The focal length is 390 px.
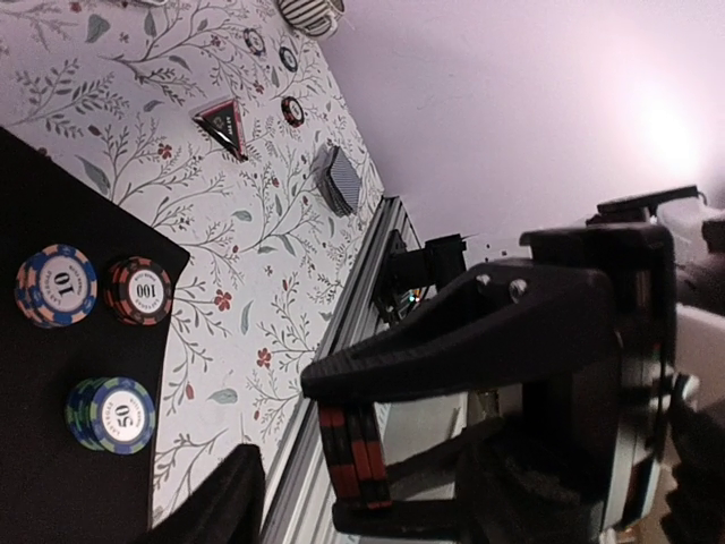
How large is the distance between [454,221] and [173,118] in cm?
62.3

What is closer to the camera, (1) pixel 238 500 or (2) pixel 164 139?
(1) pixel 238 500

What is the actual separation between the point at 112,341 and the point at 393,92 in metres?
0.63

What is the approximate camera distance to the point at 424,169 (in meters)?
0.73

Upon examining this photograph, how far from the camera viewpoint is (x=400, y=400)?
3.41 inches

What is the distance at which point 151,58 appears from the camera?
250 mm

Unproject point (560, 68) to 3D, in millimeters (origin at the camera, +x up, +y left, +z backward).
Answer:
(351, -357, -556)

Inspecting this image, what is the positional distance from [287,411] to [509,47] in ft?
2.13

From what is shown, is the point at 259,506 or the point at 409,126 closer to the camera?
the point at 259,506

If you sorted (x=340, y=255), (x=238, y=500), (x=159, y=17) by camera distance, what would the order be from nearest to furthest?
(x=238, y=500), (x=159, y=17), (x=340, y=255)

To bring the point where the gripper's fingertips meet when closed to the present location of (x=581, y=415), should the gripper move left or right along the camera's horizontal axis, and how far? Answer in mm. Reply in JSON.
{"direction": "right", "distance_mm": 63}

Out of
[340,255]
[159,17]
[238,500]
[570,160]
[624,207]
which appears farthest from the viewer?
[570,160]

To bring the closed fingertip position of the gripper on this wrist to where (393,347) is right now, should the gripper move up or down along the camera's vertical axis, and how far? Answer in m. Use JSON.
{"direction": "up", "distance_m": 0.029}

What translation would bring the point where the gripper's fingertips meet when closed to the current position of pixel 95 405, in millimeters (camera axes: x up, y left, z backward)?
(-14, 125, -53)

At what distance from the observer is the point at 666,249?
0.08 m

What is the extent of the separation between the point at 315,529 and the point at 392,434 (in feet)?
0.71

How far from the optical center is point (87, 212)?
18.3 cm

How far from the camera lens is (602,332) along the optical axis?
0.07 metres

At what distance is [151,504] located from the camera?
0.18 m

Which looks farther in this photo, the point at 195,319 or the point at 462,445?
the point at 195,319

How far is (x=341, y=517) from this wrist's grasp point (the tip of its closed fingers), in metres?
0.02

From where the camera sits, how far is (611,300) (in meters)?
0.07

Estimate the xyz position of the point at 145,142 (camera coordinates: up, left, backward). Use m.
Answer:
(0.090, 0.153, -0.239)

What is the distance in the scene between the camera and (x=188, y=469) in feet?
0.69

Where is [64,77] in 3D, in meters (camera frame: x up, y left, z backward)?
(0.122, 0.188, -0.177)

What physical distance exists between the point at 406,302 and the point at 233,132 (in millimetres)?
408

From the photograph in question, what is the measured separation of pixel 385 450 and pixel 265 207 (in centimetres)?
34.2
